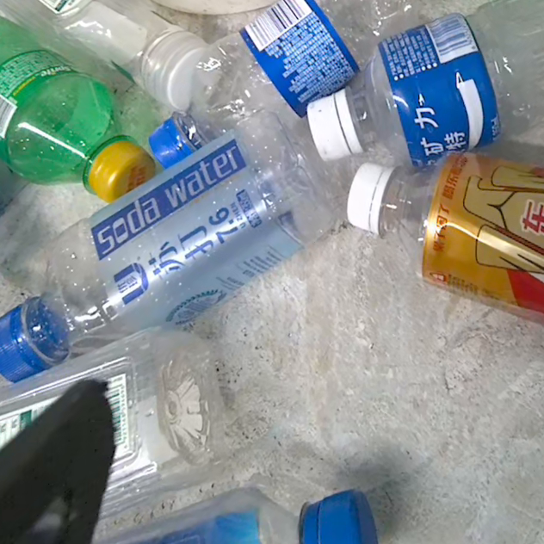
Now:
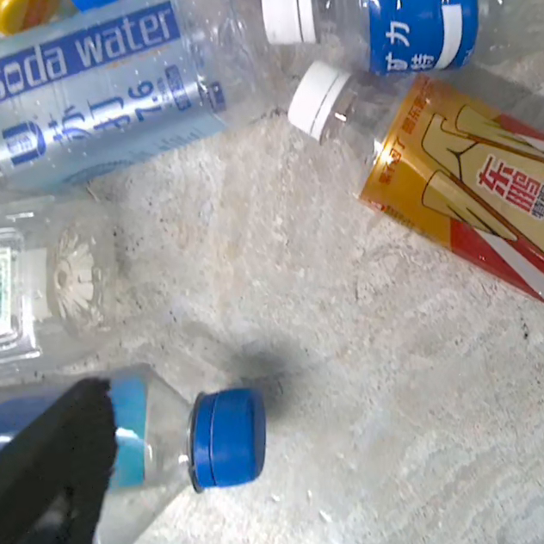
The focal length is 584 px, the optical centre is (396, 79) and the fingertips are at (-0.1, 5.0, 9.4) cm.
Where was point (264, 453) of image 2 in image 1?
out of view
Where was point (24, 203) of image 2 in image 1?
[135, 335]
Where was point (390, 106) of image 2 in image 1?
[432, 181]
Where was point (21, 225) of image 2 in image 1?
[132, 353]
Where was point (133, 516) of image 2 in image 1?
out of view
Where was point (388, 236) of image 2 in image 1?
[467, 319]
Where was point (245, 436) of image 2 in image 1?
[353, 540]
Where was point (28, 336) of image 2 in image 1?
[146, 456]
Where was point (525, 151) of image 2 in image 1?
out of view
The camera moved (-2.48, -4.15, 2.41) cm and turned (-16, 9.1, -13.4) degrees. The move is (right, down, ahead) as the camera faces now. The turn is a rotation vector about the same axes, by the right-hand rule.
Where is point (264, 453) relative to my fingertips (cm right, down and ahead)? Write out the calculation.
In image 1: out of view, so can't triangulate
Depth ≈ 22.5 cm
Right of the camera ≈ -5.1 cm
Down from the camera ≈ 13.5 cm
Offset = (right, down, depth) − fingertips = (-5.1, 13.5, 22.5) − (-0.1, 5.0, 9.4) = (-5.0, 8.5, 13.1) cm
Between the fingers? no
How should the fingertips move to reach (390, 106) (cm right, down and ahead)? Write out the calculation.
In image 1: (432, 181)
Lens distortion: small
Without the rotation = (432, 181) rotated by (16, -9.1, 13.4) degrees = (334, 13)
Parallax in y = 13 − 106 = -93 px
Pixels from centre = 13 − 79 = -66 px
Depth = (focal length × move down − pixels from centre × move ahead) ÷ parallax = (584 × (-4.15) − (-66) × 2.41) ÷ (-93) = (-2423.6 − (-159.06)) ÷ (-93) = -2264.54 ÷ (-93) = 24.3 cm
Right of the camera = (x − centre x) × depth ÷ focal length = (390 − 396) × 24.3 ÷ 584 = -0.2 cm
Down from the camera = (y − centre y) × depth ÷ focal length = (106 − 79) × 24.3 ÷ 584 = 1.1 cm
Offset = (right, down, depth) − fingertips = (-0.2, 1.1, 24.3) − (-0.1, 5.0, 9.4) = (-0.1, -3.9, 14.9) cm
Between the fingers? no
